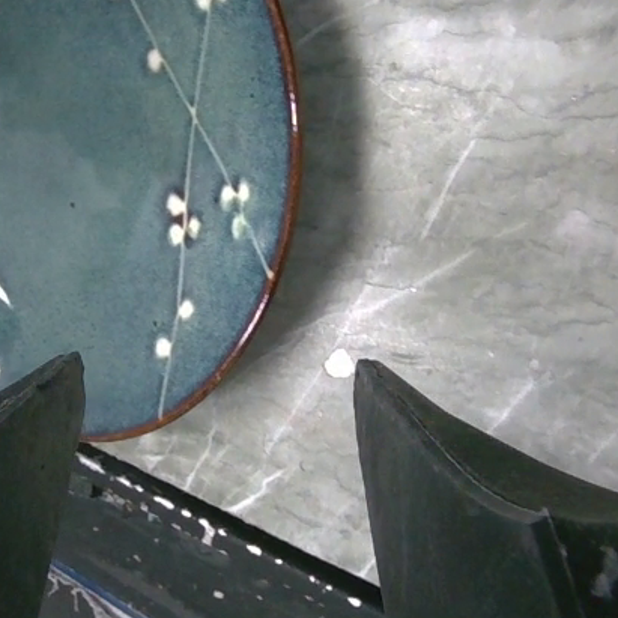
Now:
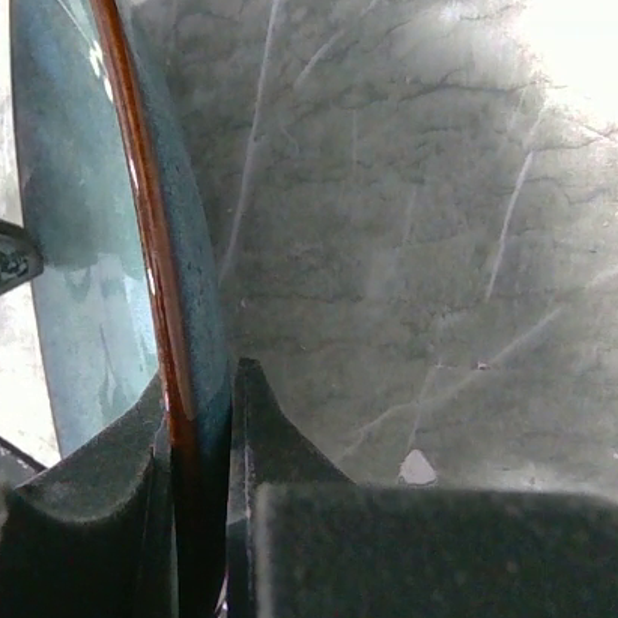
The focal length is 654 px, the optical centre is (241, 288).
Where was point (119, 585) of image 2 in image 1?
on the gripper
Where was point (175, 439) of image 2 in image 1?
on the gripper
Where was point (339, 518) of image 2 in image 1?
on the gripper
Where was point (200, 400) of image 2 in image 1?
on the gripper
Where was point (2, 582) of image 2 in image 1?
on the gripper
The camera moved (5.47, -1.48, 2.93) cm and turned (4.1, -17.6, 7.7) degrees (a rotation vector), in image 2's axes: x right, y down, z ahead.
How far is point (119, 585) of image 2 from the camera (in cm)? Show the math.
Same point in image 1: it moves with the camera, so can't triangulate
Depth ≈ 5.2 cm
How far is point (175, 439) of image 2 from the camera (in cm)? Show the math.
Same point in image 1: it moves with the camera, so can't triangulate
Depth ≈ 9.6 cm
